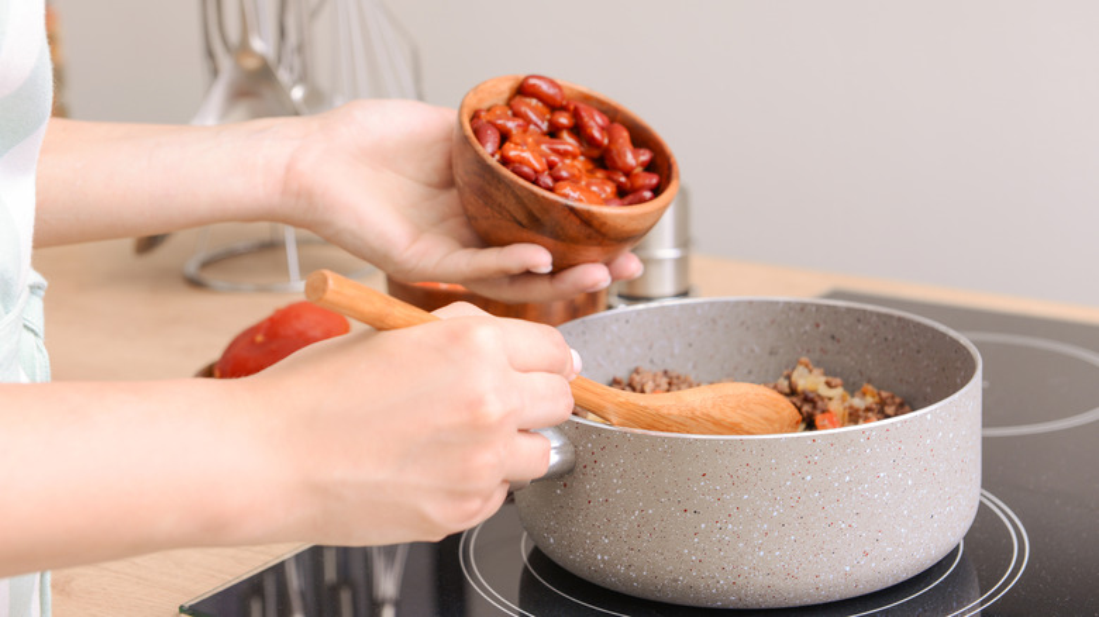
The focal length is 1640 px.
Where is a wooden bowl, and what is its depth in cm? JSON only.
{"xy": [543, 207], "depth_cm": 92.1}
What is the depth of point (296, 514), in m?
0.694
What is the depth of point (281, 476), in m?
0.687
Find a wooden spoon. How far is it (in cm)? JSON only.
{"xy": [593, 393], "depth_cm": 82.7}
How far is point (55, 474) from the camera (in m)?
0.666
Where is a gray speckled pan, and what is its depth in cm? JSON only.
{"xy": [768, 481], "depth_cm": 78.0}
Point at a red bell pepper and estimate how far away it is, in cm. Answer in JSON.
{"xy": [278, 338], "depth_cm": 106.9}
